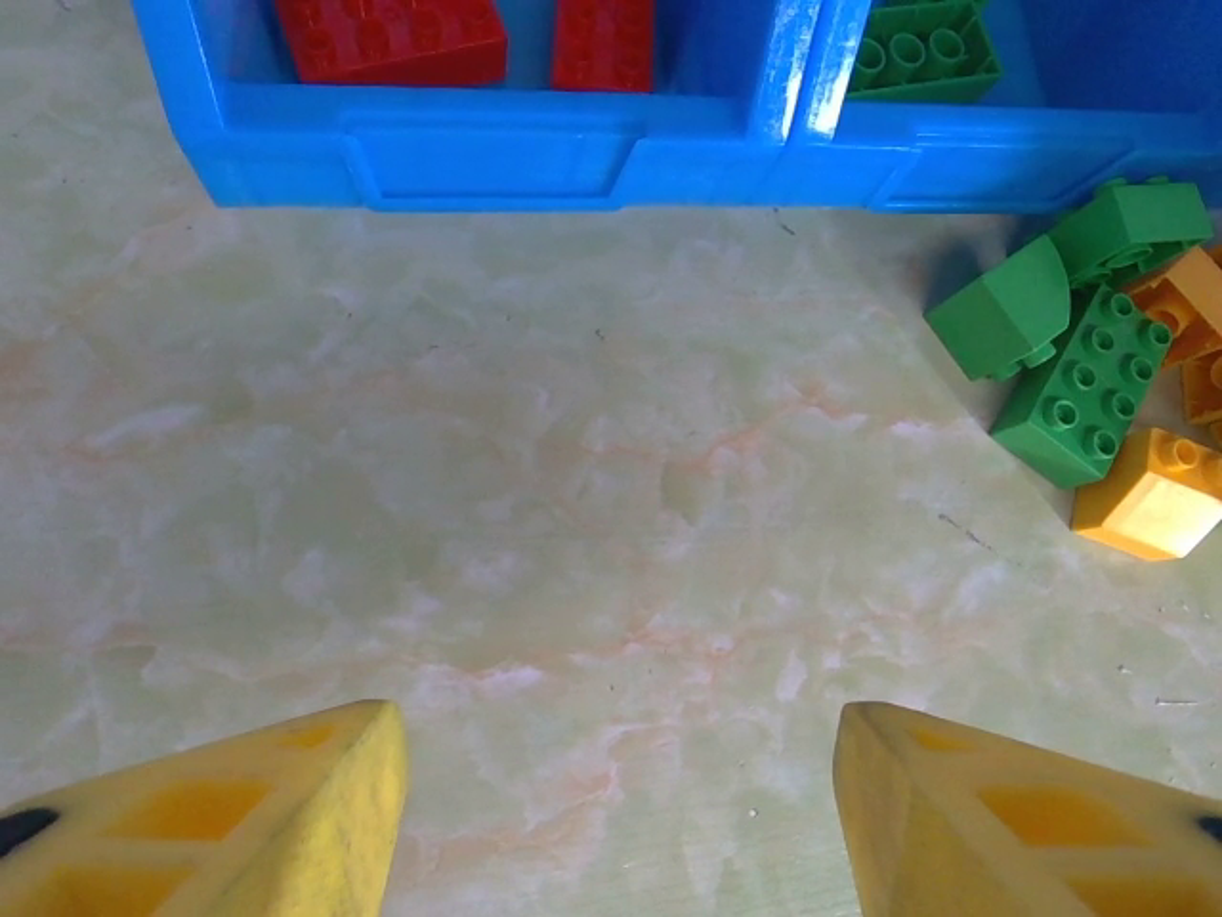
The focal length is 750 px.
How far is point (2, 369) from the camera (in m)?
0.205
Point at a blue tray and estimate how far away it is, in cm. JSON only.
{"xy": [1110, 90], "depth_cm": 26.3}
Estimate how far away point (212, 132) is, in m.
0.173
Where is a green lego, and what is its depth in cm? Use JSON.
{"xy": [1066, 415], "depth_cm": 23.9}
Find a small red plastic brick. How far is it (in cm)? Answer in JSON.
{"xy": [350, 42], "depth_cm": 22.5}
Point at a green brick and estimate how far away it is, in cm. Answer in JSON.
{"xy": [1135, 228], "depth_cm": 22.7}
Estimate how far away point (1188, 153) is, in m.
0.227
